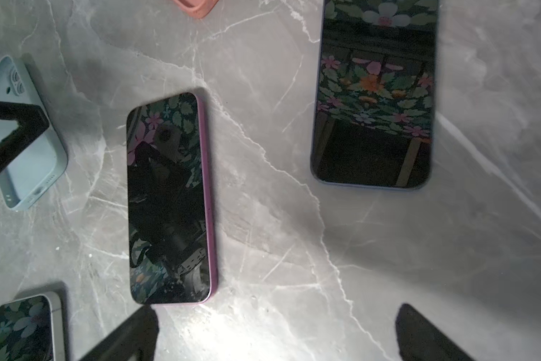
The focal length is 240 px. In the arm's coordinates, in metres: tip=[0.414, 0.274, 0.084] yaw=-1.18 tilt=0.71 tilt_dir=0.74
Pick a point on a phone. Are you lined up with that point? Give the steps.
Phone: pixel (371, 148)
Going straight down, the gripper lands at: (299, 281)
Error right in the picture ~ 0.051 m
Error up in the picture ~ 0.081 m
Picture right, in the arm's axes = (cos(yaw), sin(yaw)) = (cos(-1.18), sin(-1.18)) = (0.381, -0.925)
Picture up, in the arm's axes = (-sin(yaw), cos(yaw)) = (0.925, 0.381)
Move = error right * picture right + error up * picture up = 0.051 * (0.381, -0.925) + 0.081 * (0.925, 0.381) = (0.094, -0.016) m
New position = tip + move = (0.414, 0.274) + (0.094, -0.016) = (0.508, 0.258) m
Distance to move = sqrt(0.094**2 + (-0.016)**2) = 0.095 m
Lined up (within 0.02 m)? 0.095 >= 0.02, so no
